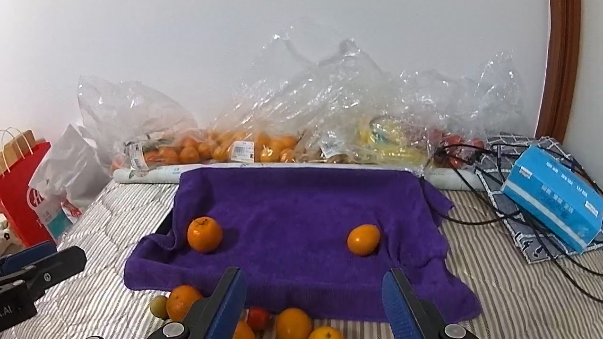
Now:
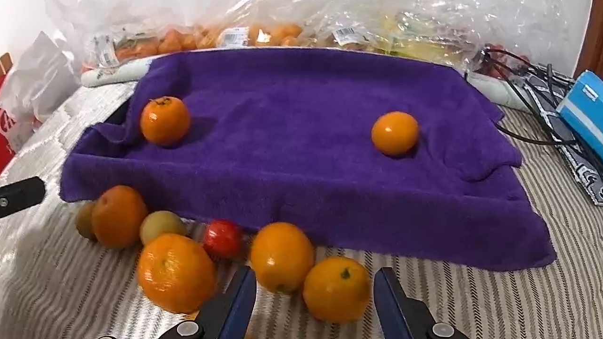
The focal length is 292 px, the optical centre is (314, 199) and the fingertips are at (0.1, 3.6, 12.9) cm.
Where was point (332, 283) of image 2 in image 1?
out of view
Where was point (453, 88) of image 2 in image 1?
[410, 190]
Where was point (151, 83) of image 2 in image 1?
[185, 198]
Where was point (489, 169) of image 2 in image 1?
[426, 261]
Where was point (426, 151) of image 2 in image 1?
[386, 249]
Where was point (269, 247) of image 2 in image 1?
[286, 322]
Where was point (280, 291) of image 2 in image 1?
out of view
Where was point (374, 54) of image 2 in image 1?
[351, 167]
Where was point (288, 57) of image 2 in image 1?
[286, 174]
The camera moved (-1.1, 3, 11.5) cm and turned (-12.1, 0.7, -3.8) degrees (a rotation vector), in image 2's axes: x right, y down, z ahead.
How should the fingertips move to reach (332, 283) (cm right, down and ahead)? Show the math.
In image 1: out of view, so can't triangulate
Depth ≈ 12.1 cm
Right of the camera = (x − centre x) × depth ÷ focal length = (332 − 314) × 12.1 ÷ 292 = 0.7 cm
Down from the camera = (y − centre y) × depth ÷ focal length = (283 − 199) × 12.1 ÷ 292 = 3.5 cm
From the fingertips = (right, down, depth) − fingertips = (0.7, 3.5, 12.1) − (0.1, 3.6, 12.9) = (0.6, -0.1, -0.8) cm
Would closing now pinch that exact spot? yes
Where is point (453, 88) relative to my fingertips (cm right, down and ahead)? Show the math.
In image 1: (410, 190)
Lens distortion: too large to triangulate
Depth ≈ 25.1 cm
Right of the camera ≈ 13.8 cm
Down from the camera ≈ -11.1 cm
From the fingertips = (right, down, depth) − fingertips = (13.8, -11.1, 25.1) − (0.1, 3.6, 12.9) = (13.7, -14.7, 12.2) cm
Would closing now pinch that exact spot? no
